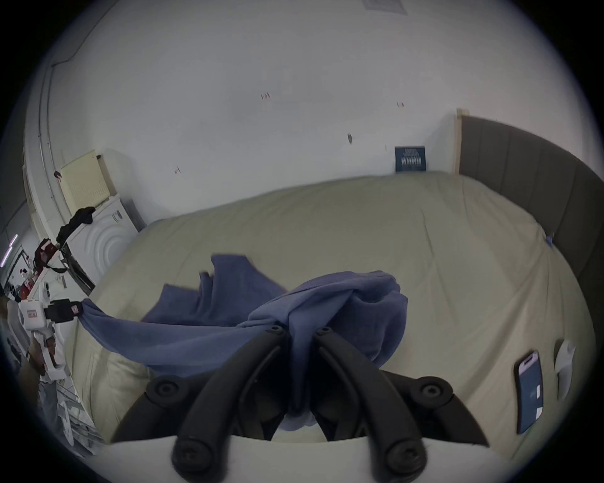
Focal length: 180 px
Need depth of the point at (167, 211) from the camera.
1.027 m

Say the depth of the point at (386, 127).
0.671 m

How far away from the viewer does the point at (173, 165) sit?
0.827 m

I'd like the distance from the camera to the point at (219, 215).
0.748 m

